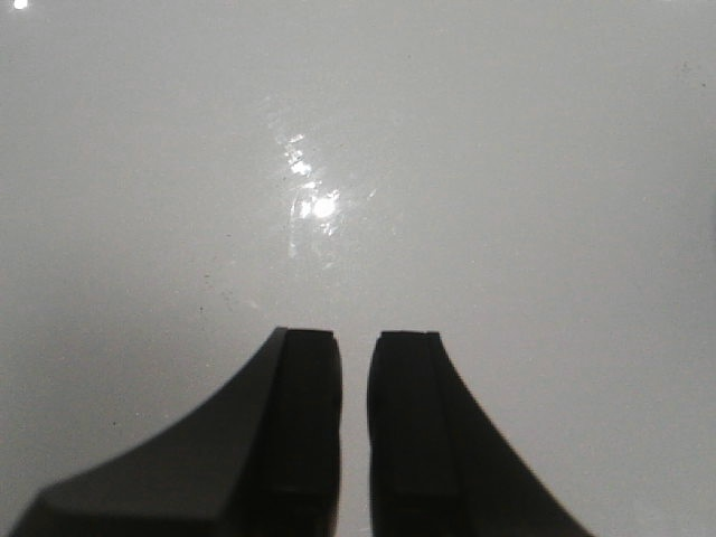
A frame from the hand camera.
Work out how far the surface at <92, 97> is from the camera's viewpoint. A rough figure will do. 0.40 m
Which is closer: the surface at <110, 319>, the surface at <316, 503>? the surface at <316, 503>
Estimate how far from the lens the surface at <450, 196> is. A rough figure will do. 0.35 m
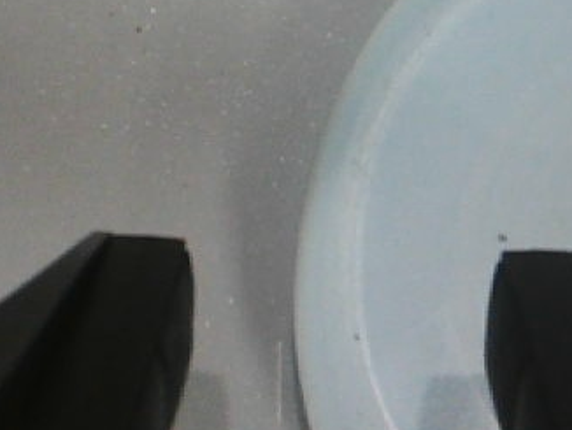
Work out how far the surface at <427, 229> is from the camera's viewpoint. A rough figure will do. 0.19 m
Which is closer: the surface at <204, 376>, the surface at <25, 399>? the surface at <25, 399>
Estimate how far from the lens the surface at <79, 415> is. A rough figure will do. 0.08 m
